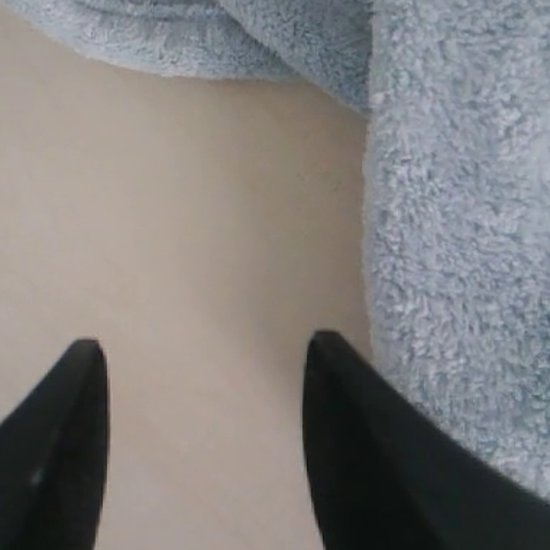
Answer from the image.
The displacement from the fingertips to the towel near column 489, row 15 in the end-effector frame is 6.5 centimetres to the right, 5.4 centimetres up and 6.1 centimetres forward.
